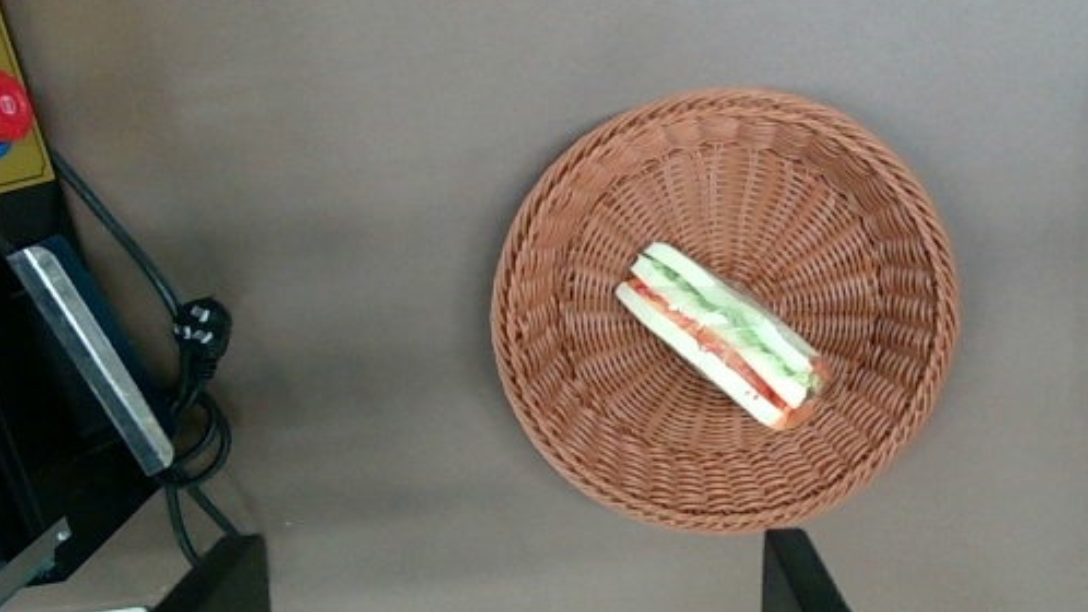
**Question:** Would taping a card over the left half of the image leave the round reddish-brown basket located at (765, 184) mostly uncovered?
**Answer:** yes

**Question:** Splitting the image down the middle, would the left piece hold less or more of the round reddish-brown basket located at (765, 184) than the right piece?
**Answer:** less

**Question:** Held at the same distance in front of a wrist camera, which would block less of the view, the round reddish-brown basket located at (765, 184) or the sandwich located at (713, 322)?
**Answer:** the sandwich

